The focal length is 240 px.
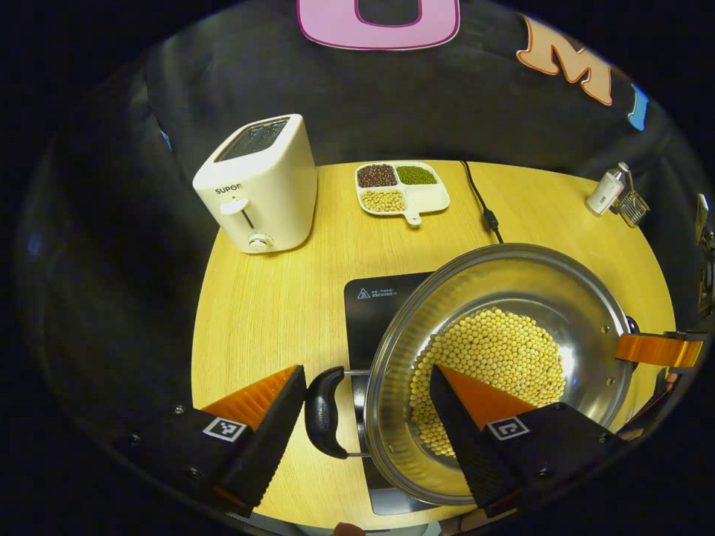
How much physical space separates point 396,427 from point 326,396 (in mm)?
69

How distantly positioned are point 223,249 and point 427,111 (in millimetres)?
453

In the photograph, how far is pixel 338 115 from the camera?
361mm

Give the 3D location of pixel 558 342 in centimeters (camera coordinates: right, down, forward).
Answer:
(21.3, 8.9, 17.2)

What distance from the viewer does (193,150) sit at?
0.303 meters

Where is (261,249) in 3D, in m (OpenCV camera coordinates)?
(-0.134, -0.029, 0.314)

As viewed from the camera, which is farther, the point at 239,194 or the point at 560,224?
the point at 560,224

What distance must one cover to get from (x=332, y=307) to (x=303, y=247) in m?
0.114

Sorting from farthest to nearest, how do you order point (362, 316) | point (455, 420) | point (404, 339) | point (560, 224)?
point (560, 224), point (362, 316), point (404, 339), point (455, 420)

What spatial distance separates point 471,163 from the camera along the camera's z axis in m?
0.434

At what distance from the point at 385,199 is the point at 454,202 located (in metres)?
0.121

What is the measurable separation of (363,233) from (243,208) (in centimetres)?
17.4

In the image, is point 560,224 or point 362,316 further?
point 560,224

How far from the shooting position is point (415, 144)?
0.412m

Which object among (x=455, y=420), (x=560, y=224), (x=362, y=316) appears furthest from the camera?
(x=560, y=224)

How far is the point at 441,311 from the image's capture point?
0.631 ft

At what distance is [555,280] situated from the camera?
0.556 feet

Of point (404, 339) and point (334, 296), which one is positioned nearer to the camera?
point (404, 339)

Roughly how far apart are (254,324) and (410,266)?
0.222 meters

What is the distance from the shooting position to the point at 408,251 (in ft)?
1.060

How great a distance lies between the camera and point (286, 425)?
101mm

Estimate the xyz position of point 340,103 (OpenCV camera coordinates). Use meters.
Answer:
(-0.035, -0.342, 0.337)

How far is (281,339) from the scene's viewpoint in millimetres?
268
